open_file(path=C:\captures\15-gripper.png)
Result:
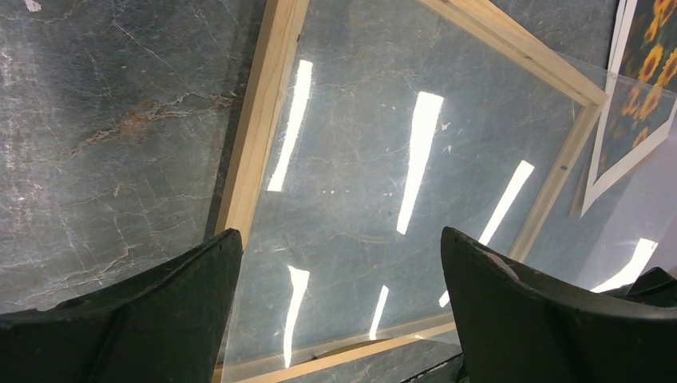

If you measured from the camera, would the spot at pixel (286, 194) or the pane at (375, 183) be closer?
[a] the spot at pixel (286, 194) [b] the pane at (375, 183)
a
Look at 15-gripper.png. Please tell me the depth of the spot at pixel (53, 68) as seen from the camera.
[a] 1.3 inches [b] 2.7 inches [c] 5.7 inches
c
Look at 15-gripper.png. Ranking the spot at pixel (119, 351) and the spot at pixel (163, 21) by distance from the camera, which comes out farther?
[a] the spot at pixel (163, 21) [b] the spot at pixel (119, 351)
a
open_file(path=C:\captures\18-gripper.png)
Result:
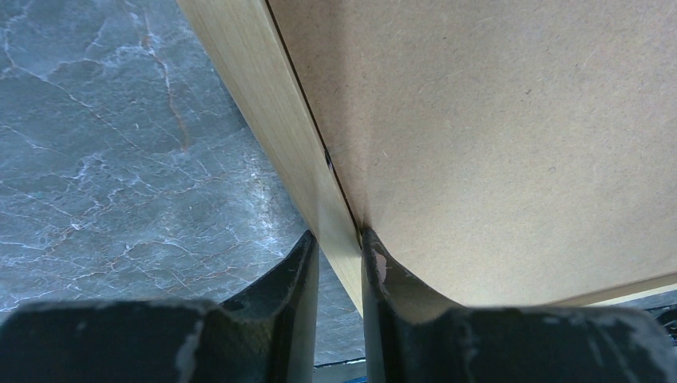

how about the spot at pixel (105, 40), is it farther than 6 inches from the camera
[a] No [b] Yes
a
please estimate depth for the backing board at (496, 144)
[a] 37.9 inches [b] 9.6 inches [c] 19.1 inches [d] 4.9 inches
d
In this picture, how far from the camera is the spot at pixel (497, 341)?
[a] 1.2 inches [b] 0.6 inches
a
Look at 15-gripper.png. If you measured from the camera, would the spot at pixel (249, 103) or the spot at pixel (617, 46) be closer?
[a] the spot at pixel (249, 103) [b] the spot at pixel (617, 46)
a
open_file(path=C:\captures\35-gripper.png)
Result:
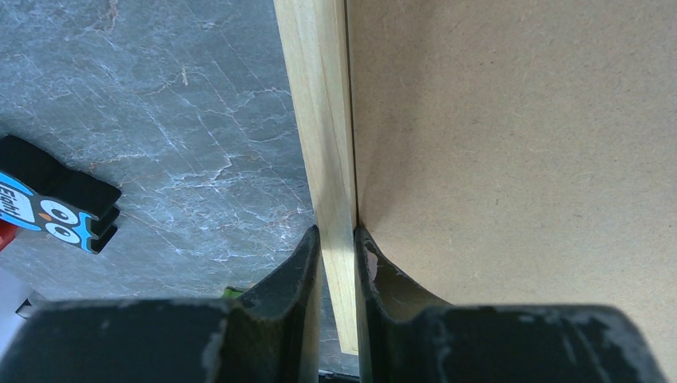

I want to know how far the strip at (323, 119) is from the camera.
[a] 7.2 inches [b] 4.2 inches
b
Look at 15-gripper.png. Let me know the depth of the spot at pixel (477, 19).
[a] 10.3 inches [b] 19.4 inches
a
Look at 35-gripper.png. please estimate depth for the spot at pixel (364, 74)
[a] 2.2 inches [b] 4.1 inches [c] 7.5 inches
b
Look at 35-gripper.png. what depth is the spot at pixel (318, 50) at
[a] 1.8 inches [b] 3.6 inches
b
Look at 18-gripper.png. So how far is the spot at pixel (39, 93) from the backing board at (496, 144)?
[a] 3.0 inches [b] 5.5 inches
b
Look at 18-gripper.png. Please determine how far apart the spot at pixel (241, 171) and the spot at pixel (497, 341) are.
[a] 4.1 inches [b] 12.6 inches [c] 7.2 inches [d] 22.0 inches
a
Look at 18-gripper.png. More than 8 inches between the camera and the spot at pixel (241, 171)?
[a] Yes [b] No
b
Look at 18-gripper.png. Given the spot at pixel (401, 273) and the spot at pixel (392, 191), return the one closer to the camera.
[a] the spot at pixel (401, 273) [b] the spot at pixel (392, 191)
a
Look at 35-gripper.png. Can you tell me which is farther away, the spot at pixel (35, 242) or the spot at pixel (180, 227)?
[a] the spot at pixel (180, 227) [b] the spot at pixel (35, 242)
b
